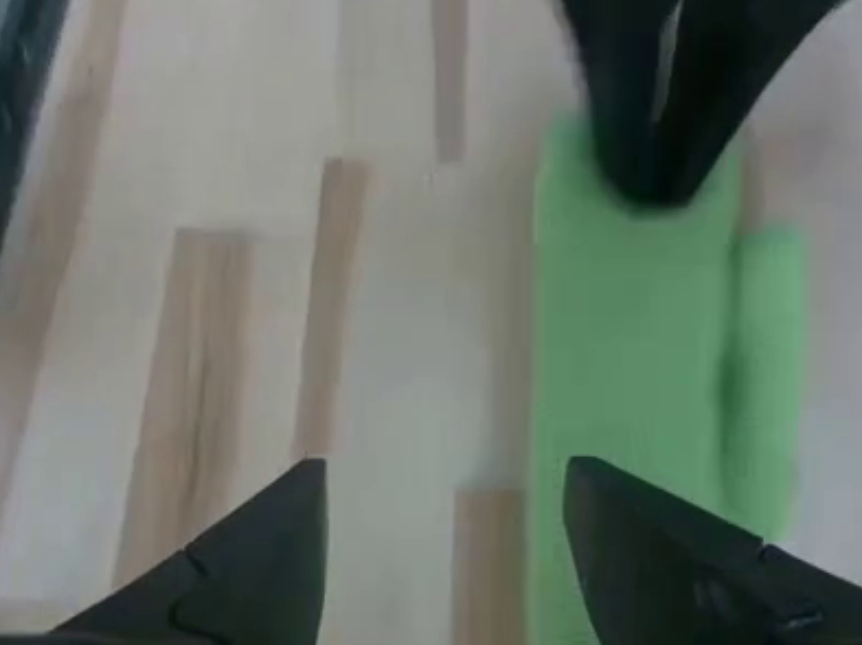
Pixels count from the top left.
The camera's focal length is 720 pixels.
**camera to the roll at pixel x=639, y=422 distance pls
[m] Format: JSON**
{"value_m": 0.182}

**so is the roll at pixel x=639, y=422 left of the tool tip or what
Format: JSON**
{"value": false}

